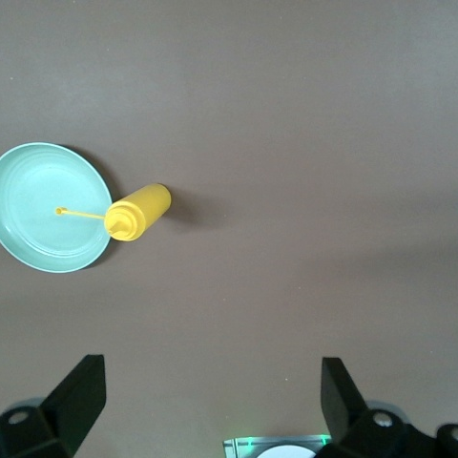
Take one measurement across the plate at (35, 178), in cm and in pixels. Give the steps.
True size ≈ 19.6 cm
Edges: (43, 270), (50, 143)
Size in pixels = √((50 - 43)² + (270 - 143)²) = 127 px
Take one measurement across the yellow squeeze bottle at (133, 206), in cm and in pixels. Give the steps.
True size ≈ 4.1 cm
Edges: (124, 197), (150, 224)
Size in pixels = √((150 - 124)² + (224 - 197)²) = 37 px
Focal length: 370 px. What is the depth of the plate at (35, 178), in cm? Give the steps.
Depth = focal length × true size / size in pixels = 370 × 19.6 / 127 = 57.1 cm
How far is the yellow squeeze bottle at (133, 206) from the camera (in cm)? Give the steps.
Depth = focal length × true size / size in pixels = 370 × 4.1 / 37 = 41.0 cm
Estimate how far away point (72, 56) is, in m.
0.507
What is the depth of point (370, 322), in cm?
58.3
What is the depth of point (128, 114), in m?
0.523
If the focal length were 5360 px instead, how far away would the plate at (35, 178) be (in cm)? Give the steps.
Depth = focal length × true size / size in pixels = 5360 × 19.6 / 127 = 827.2 cm
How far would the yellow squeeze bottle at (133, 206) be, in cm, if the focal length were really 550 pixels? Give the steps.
Depth = focal length × true size / size in pixels = 550 × 4.1 / 37 = 60.9 cm
